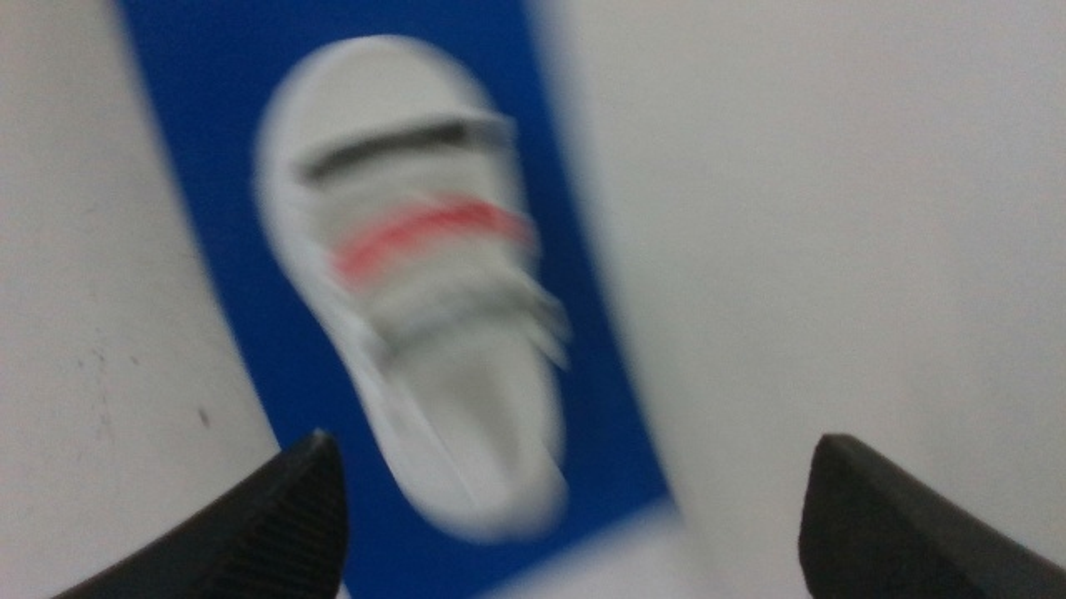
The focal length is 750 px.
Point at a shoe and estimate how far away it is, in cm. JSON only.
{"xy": [402, 233], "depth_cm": 19.1}
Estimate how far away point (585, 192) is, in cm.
22.2
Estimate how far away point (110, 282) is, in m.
0.194
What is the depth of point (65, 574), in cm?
19.2
